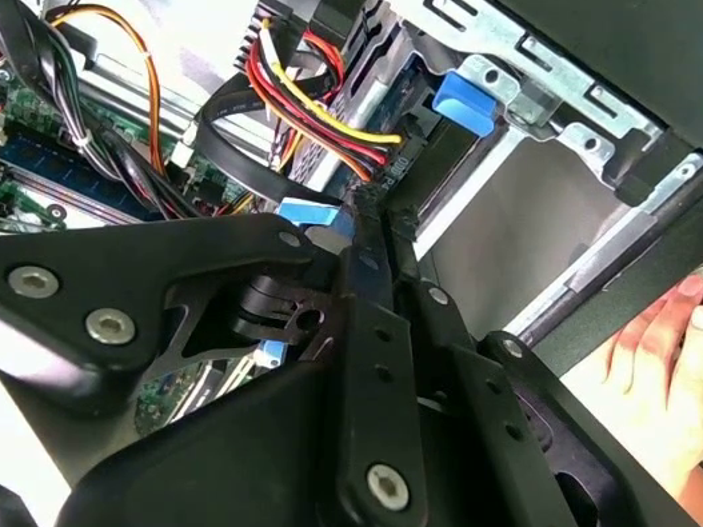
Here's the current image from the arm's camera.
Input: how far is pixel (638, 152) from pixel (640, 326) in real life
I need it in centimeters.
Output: That's roughly 28.4 centimeters.
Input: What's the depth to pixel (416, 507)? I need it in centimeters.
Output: Maybe 6.4 centimeters.
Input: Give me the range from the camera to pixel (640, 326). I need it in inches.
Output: I'd say 15.1 inches.
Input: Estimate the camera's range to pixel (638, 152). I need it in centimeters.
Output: Pixel (638, 152) sits about 14.2 centimeters away.
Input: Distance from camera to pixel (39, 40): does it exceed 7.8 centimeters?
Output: Yes.
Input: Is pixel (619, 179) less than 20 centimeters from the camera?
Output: Yes.
